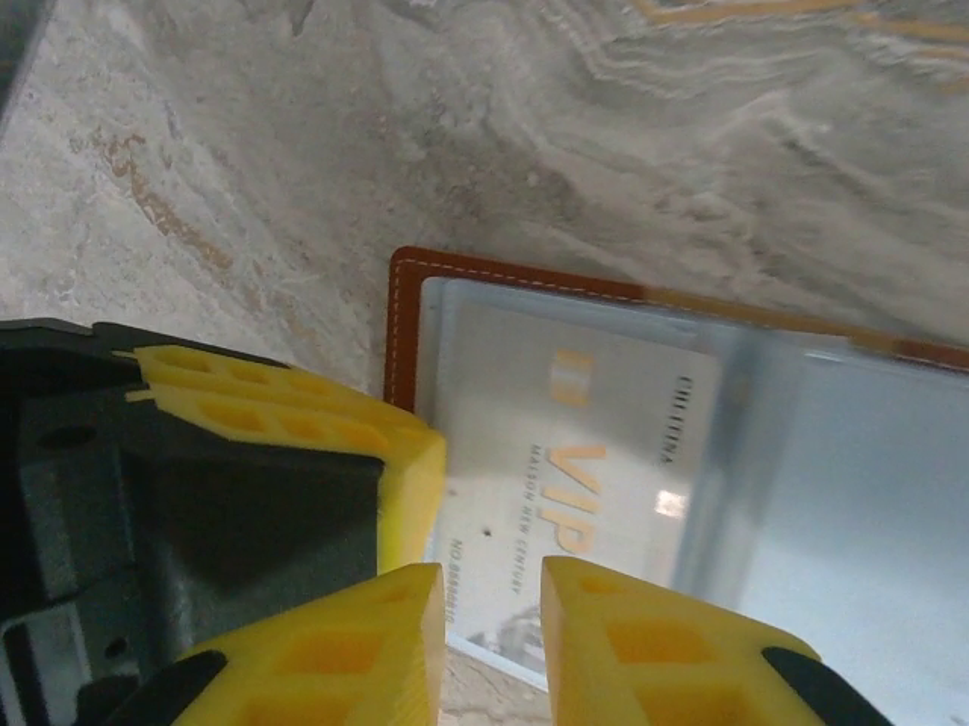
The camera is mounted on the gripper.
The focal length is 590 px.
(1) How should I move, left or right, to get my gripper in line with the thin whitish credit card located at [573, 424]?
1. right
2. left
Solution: 1. right
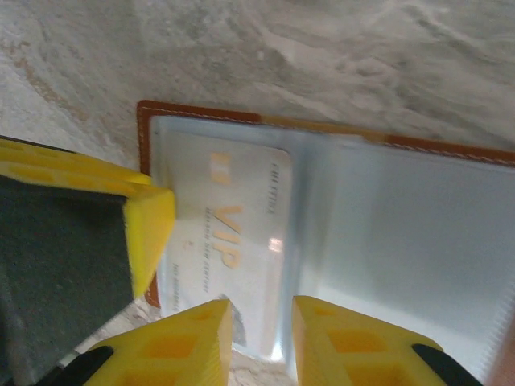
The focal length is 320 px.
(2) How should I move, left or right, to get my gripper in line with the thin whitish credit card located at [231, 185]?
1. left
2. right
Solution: 1. left
